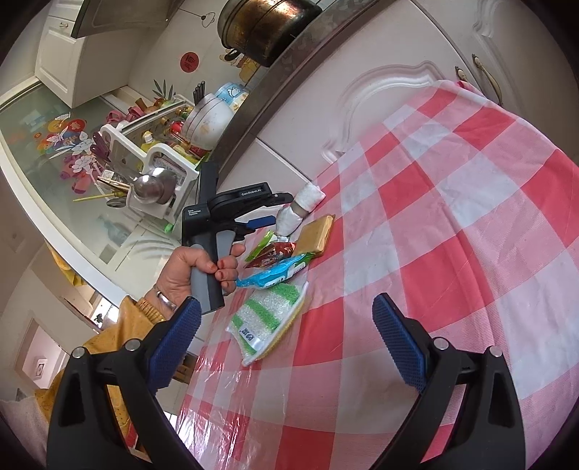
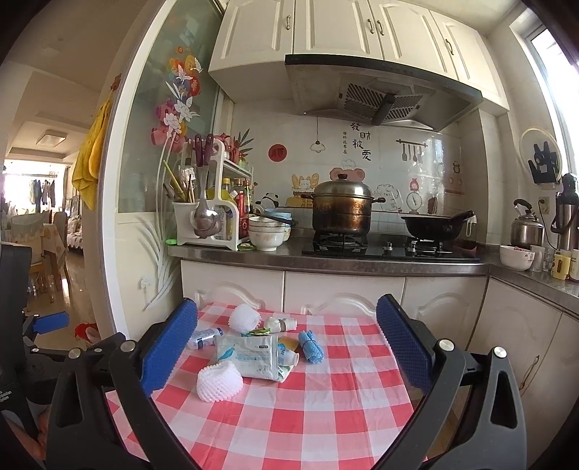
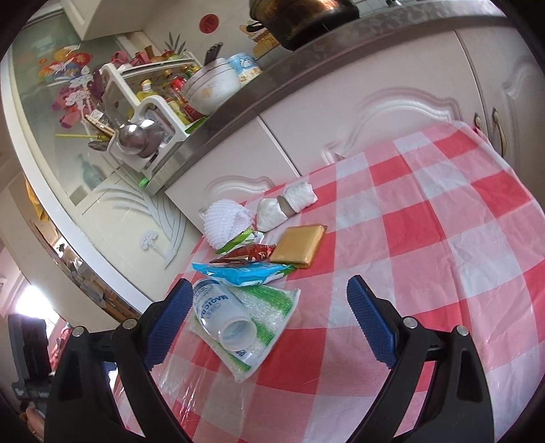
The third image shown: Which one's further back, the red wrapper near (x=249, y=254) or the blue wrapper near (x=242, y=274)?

Checking the red wrapper near (x=249, y=254) against the blue wrapper near (x=242, y=274), the farther from the camera turns out to be the red wrapper.

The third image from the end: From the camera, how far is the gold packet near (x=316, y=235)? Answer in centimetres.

From the look of it, the gold packet near (x=316, y=235) is 27.1 centimeters from the camera.

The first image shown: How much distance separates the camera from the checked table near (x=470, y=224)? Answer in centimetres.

The range from the camera to the checked table near (x=470, y=224) is 11.0 centimeters.

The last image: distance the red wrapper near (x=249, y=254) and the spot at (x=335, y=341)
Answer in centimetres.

Taking depth into account, the red wrapper near (x=249, y=254) and the spot at (x=335, y=341) are 12.9 centimeters apart.

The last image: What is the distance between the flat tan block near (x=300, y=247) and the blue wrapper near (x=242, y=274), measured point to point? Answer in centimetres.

The distance separating the flat tan block near (x=300, y=247) and the blue wrapper near (x=242, y=274) is roughly 7.8 centimeters.

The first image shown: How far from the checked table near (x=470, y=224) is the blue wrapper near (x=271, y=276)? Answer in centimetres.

Measured in 3D, the distance from the blue wrapper near (x=271, y=276) to the checked table near (x=470, y=224) is 20.3 centimeters.

